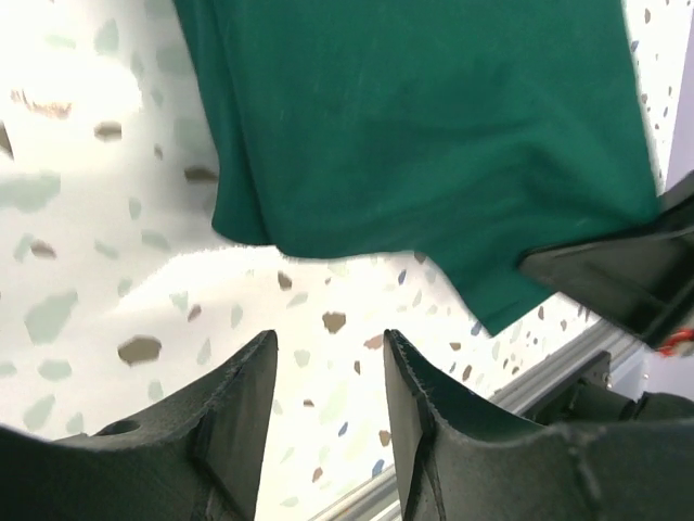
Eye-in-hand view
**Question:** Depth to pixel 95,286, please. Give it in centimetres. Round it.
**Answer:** 19 centimetres

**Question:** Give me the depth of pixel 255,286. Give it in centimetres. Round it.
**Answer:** 24 centimetres

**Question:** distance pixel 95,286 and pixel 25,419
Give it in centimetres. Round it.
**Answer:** 6 centimetres

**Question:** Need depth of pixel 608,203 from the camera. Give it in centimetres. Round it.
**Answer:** 23 centimetres

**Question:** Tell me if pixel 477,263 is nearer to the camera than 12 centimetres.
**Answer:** no

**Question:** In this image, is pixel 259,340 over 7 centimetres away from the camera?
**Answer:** yes

